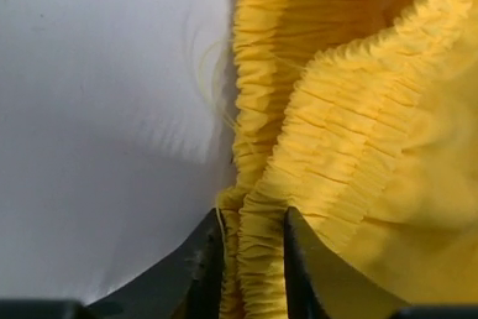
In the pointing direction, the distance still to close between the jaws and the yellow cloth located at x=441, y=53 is 1.4 inches.
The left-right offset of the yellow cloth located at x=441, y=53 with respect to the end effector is 2.3 inches to the right.
